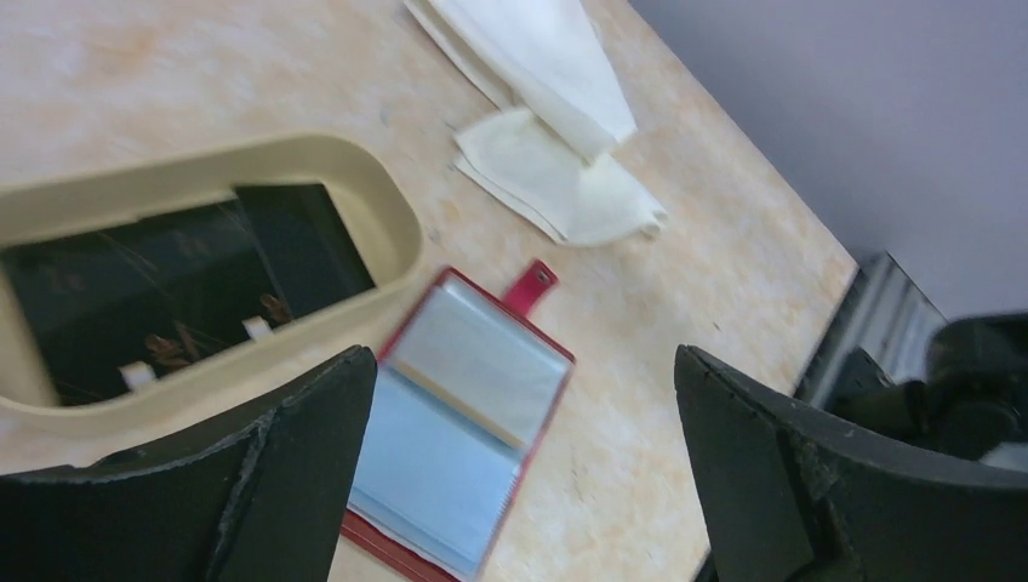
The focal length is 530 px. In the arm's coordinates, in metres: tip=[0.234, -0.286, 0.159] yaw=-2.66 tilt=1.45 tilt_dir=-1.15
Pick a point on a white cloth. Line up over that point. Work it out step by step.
White cloth: pixel (523, 47)
Going straight down, the gripper lands at: (400, 469)
Offset right in the picture ≈ 0.053 m
Offset up in the picture ≈ 0.340 m
Picture right, in the arm's axes = (cos(yaw), sin(yaw)) = (cos(-2.66), sin(-2.66)) = (-0.886, -0.463)
Picture up, in the arm's axes = (-sin(yaw), cos(yaw)) = (0.463, -0.886)
Move = offset right · picture right + offset up · picture up = 0.053 · (-0.886, -0.463) + 0.340 · (0.463, -0.886) = (0.110, -0.326) m
New position = tip + move = (0.234, -0.286) + (0.110, -0.326) = (0.344, -0.612) m
Length of the move = √(0.110² + (-0.326)²) = 0.344 m
Lined up before the move (within 0.02 m)? 0.344 ≥ 0.02, so no
